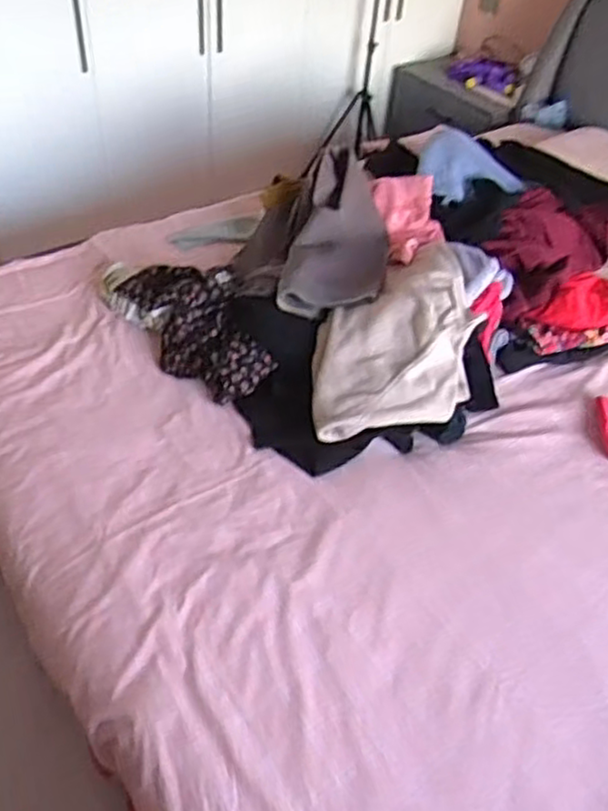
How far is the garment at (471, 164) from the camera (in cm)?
174.2
